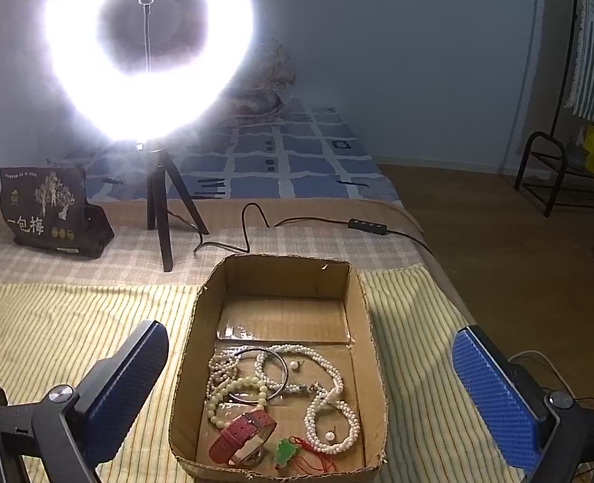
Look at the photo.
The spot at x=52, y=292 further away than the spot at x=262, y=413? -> Yes.
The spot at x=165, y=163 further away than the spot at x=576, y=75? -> No.
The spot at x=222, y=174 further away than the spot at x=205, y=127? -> No.
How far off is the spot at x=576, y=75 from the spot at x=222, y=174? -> Approx. 1.774 m.
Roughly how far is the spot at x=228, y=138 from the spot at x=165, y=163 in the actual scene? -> Approx. 0.638 m.
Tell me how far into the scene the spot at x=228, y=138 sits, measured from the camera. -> Approx. 1.074 m.
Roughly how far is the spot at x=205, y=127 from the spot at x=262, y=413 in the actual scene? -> Approx. 1.098 m.
